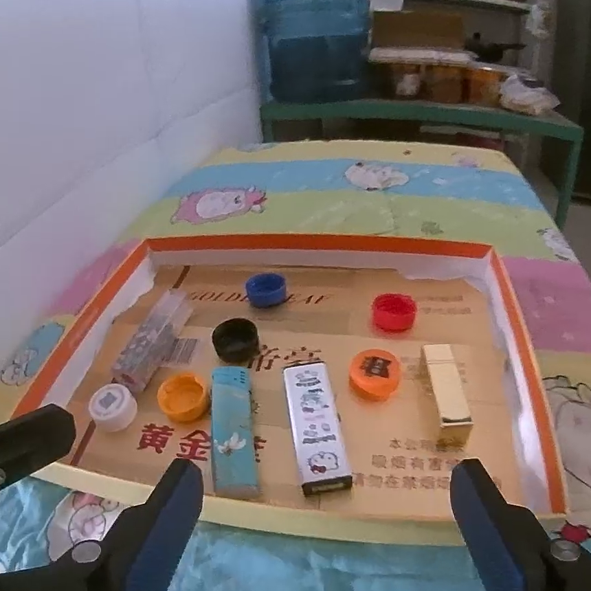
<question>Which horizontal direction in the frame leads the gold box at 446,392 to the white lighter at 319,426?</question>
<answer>left</answer>
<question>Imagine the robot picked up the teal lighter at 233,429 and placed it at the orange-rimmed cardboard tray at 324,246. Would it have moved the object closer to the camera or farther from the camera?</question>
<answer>farther</answer>
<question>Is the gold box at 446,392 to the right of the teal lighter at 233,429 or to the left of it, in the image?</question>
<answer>right</answer>
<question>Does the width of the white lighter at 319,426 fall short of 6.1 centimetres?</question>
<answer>Yes.</answer>
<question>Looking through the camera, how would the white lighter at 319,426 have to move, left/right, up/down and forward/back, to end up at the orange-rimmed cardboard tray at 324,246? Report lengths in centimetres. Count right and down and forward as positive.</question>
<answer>[+0.1, -12.4, +11.6]</answer>
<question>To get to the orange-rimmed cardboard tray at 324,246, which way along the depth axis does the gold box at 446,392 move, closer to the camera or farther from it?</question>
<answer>farther</answer>
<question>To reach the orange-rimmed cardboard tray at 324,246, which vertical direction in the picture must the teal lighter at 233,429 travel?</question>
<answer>up</answer>
